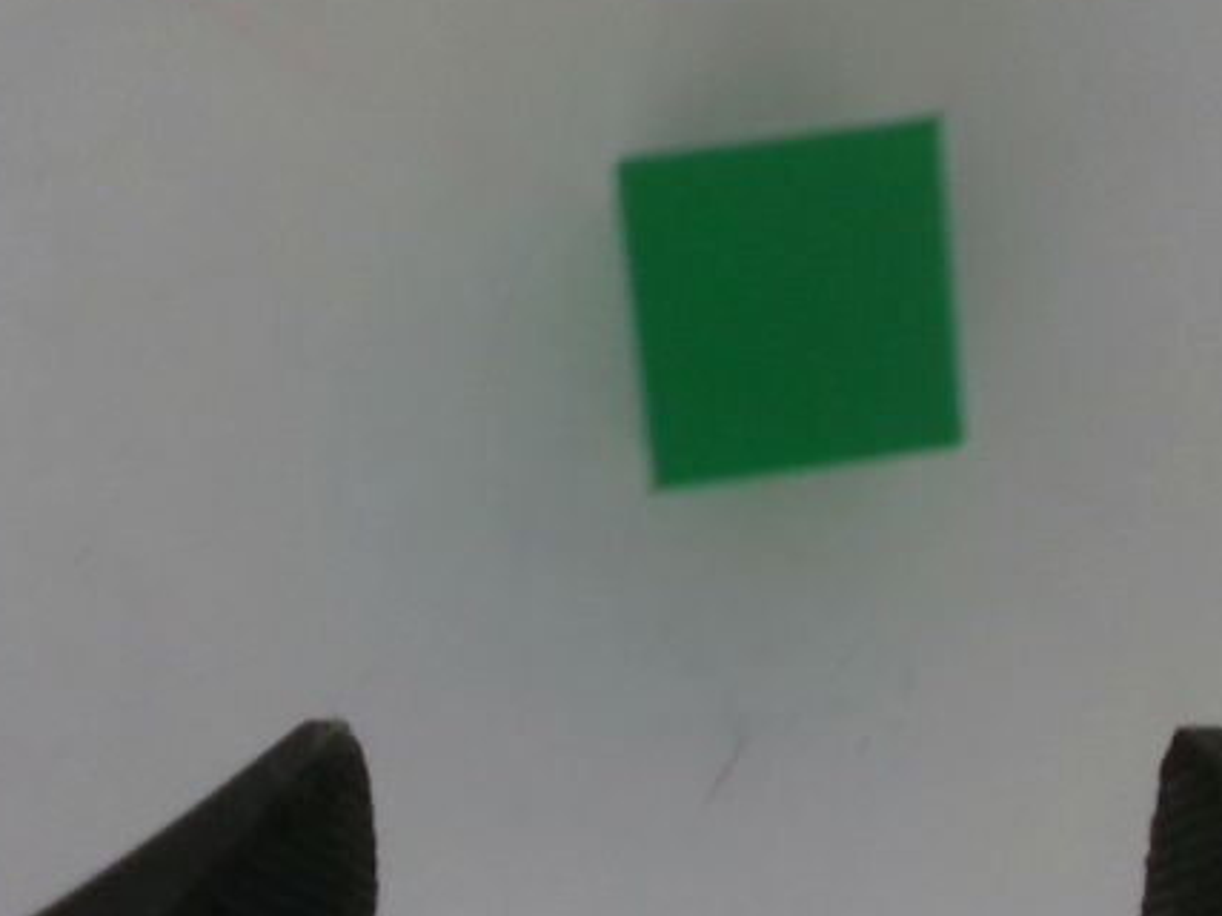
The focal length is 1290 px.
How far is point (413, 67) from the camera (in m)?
0.239
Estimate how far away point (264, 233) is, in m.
0.240
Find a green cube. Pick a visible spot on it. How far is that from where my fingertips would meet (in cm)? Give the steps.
Where the fingertips would meet: at (765, 814), depth ≈ 11.9 cm
Green cube: at (785, 299), depth ≈ 19.7 cm
Forward = object depth - fingertip depth = 19.7 - 11.9 = 7.8 cm
Right of the fingertips ≈ 0.7 cm
Down from the fingertips ≈ -5.8 cm
Straight-line distance = √(forward² + right² + down²) = √(7.8² + 0.7² + (-5.8)²) = 9.7 cm
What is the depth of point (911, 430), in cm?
21.3
